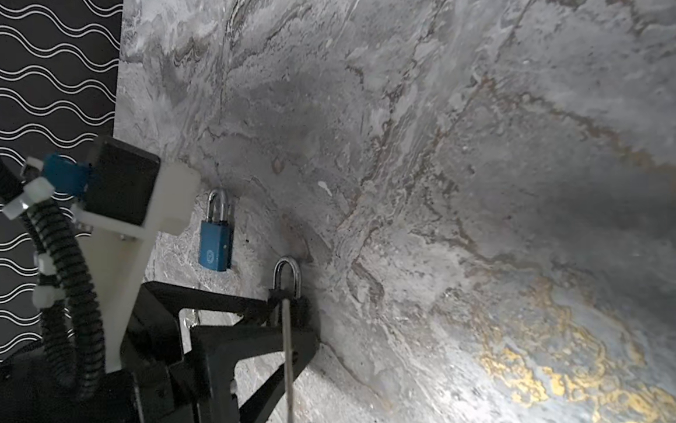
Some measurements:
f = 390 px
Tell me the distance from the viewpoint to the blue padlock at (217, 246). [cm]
29.8 cm
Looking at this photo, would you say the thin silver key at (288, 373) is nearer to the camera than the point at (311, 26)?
Yes
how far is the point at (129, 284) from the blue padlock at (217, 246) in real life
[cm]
14.1 cm
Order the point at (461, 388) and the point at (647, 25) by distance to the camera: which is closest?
The point at (647, 25)
